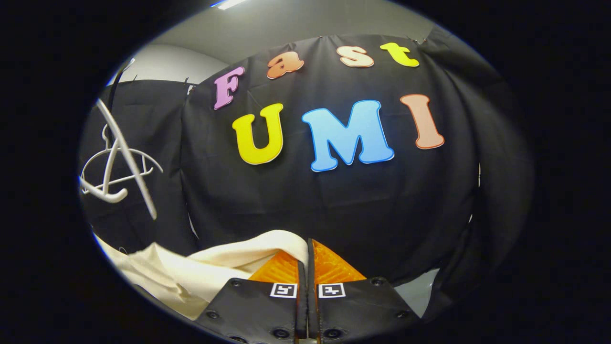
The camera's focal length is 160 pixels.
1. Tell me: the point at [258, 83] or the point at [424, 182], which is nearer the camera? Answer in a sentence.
The point at [424, 182] is nearer.
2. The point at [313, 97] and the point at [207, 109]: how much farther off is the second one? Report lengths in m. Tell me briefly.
0.175 metres farther.
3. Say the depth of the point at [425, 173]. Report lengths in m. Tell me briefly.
0.514 metres or so.
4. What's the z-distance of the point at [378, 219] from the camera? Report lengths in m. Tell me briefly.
Estimated at 0.598 metres.
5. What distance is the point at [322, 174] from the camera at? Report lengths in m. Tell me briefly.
Roughly 0.641 metres from the viewpoint.
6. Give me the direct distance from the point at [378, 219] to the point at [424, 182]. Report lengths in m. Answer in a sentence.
They're about 0.282 metres apart.
